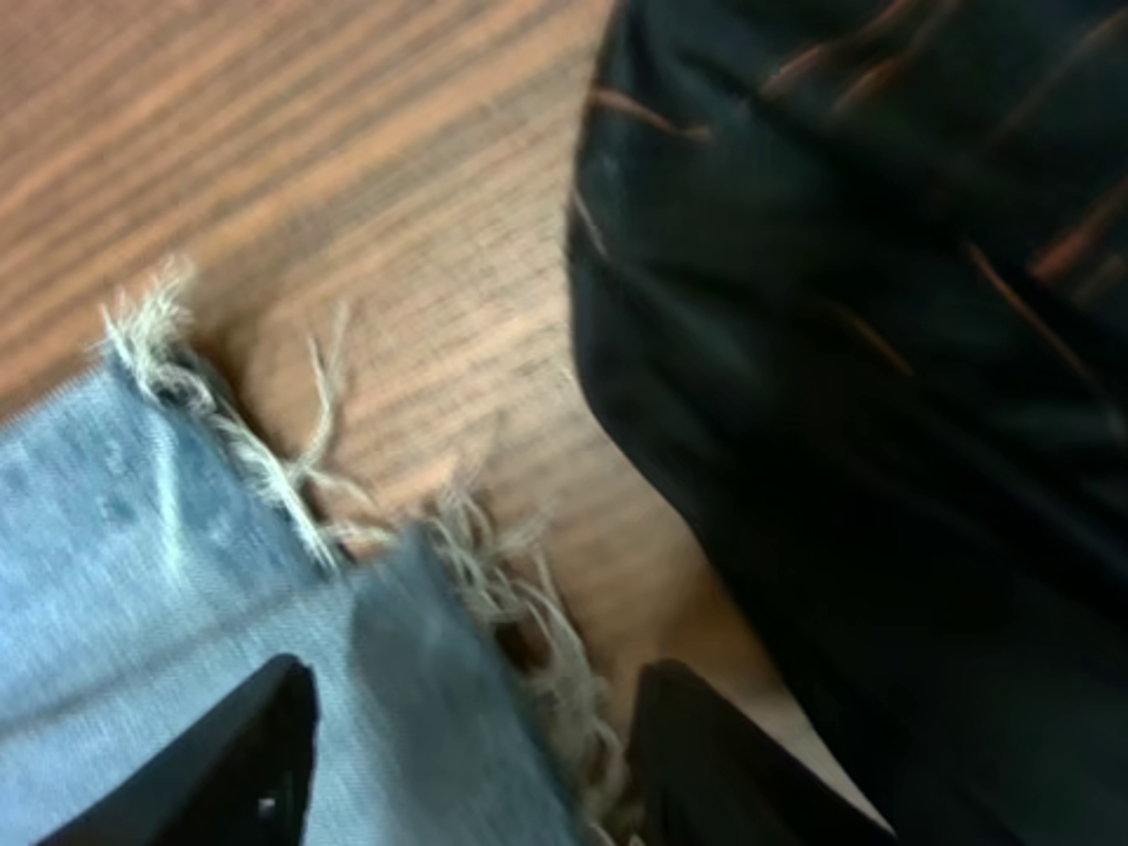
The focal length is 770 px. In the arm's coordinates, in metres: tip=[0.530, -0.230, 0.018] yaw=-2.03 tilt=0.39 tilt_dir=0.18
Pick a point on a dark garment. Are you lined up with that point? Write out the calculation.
Dark garment: at (898, 245)
Going straight down, the gripper lands at: (502, 642)
Offset right in the picture: about 0.047 m
Offset up in the picture: about 0.056 m
Picture right, in the arm's axes = (cos(yaw), sin(yaw)) = (cos(-2.03), sin(-2.03)) = (-0.443, -0.896)
Picture up, in the arm's axes = (-sin(yaw), cos(yaw)) = (0.896, -0.443)
Move = offset right * picture right + offset up * picture up = 0.047 * (-0.443, -0.896) + 0.056 * (0.896, -0.443) = (0.029, -0.067) m
Goal = tip + move = (0.530, -0.230) + (0.029, -0.067) = (0.559, -0.297) m
Distance to move = sqrt(0.029^2 + (-0.067)^2) = 0.073 m
Lined up (within 0.02 m)? 0.073 >= 0.02, so no
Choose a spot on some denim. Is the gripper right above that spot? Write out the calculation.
Denim: at (5, 638)
Going straight down, the gripper lands at: (502, 642)
Offset right in the picture: about -0.090 m
Offset up in the picture: about -0.009 m
Picture right, in the arm's axes = (cos(yaw), sin(yaw)) = (cos(-2.03), sin(-2.03)) = (-0.443, -0.896)
Picture up, in the arm's axes = (-sin(yaw), cos(yaw)) = (0.896, -0.443)
Move = offset right * picture right + offset up * picture up = -0.090 * (-0.443, -0.896) + (-0.009) * (0.896, -0.443) = (0.032, 0.085) m
Goal = tip + move = (0.530, -0.230) + (0.032, 0.085) = (0.562, -0.145) m
Distance to move = sqrt(0.032^2 + 0.085^2) = 0.091 m
Lined up (within 0.02 m)? 0.091 >= 0.02, so no
